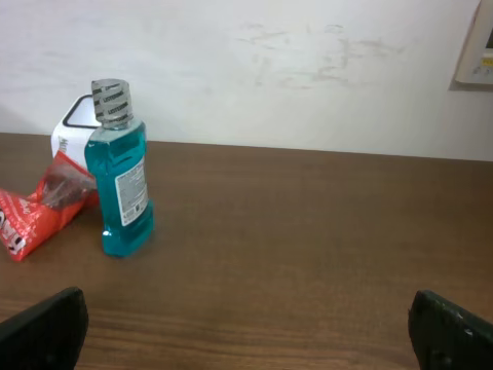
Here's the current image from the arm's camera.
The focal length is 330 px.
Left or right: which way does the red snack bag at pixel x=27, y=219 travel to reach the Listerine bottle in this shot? Right.
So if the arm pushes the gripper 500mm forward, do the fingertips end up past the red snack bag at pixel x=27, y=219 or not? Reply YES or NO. YES.
